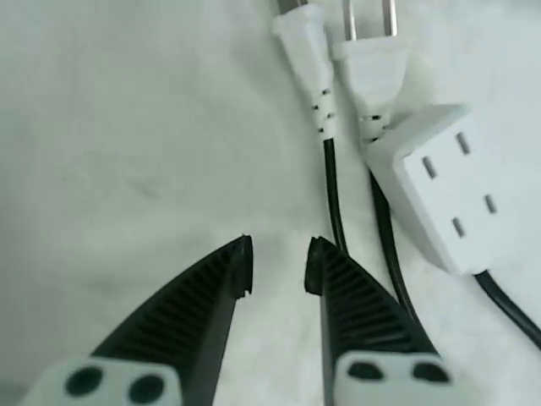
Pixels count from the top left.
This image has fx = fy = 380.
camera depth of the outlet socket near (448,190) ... 4.4 inches.
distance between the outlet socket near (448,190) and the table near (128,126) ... 4.1 inches.
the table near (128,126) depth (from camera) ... 5.1 inches.
